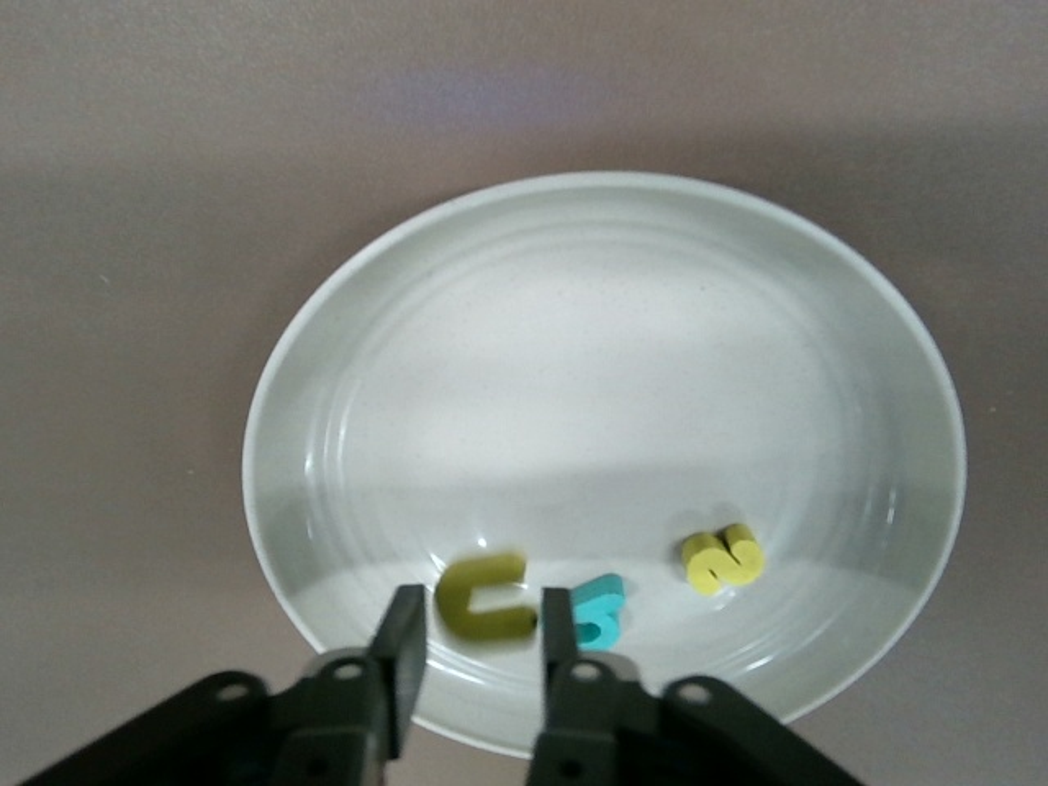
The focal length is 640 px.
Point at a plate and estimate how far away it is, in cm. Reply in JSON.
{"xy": [583, 369], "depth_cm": 18.0}
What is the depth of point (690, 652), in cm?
21.9
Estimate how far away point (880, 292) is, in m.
0.144
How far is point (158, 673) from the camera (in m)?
0.250
